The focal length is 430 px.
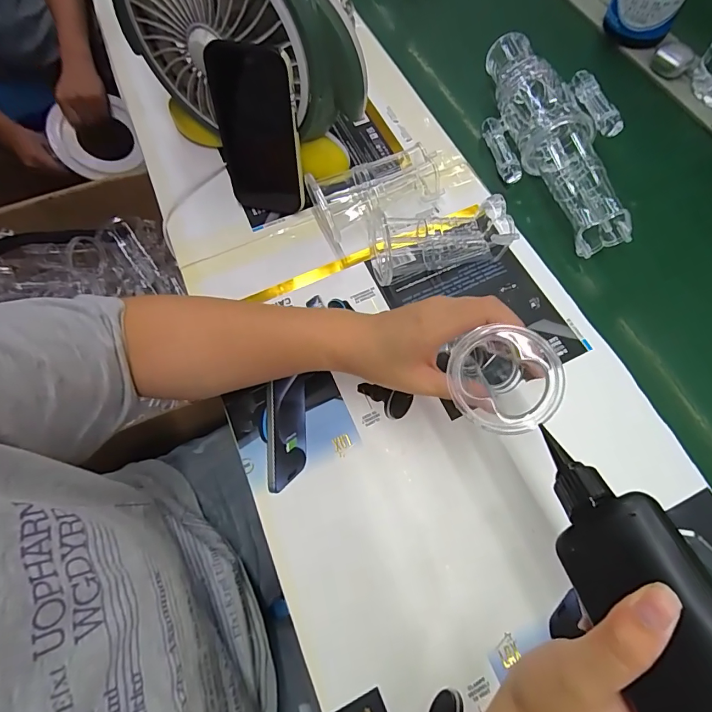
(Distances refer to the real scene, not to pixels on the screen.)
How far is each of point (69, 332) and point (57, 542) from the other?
0.474ft

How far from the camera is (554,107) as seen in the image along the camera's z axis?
0.414m

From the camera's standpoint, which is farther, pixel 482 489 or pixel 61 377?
pixel 482 489

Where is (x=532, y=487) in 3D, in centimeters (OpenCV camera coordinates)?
(14.3, 10.5, 33.6)

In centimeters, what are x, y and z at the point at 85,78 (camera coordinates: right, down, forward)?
(-61.8, -64.6, 101.7)

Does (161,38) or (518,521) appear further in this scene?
(161,38)

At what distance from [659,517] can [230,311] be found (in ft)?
1.024

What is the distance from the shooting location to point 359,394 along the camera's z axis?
0.383 metres

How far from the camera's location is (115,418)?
0.363 metres

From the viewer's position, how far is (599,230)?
40.5cm

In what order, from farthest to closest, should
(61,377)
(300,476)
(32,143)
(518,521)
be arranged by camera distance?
(32,143), (300,476), (518,521), (61,377)

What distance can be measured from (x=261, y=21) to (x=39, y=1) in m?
0.971

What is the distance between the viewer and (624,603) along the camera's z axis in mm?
174

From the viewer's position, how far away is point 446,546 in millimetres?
331

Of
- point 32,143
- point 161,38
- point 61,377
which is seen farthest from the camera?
point 32,143

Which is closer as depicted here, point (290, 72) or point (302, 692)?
point (290, 72)

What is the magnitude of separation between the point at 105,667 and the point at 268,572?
0.262 meters

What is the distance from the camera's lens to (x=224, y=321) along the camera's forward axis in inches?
13.58

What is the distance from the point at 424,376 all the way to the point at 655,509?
14.9cm

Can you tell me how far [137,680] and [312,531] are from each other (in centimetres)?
13.0

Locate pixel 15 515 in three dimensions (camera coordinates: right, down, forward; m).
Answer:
(-0.172, 0.080, 0.240)

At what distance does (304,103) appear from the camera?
39.7 cm

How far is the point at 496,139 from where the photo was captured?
0.476 metres
